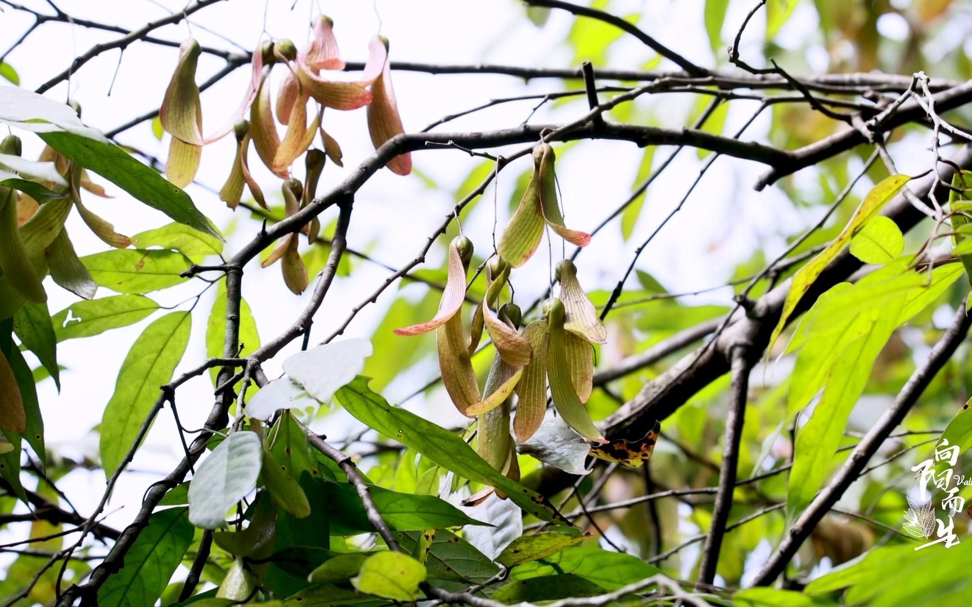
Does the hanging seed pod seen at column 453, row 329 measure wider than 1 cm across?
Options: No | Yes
Yes

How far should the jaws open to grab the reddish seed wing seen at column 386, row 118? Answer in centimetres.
1.3 cm

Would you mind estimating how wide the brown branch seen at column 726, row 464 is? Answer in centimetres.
0.7 cm

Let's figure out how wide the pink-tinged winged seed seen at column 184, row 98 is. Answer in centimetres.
1.3 cm

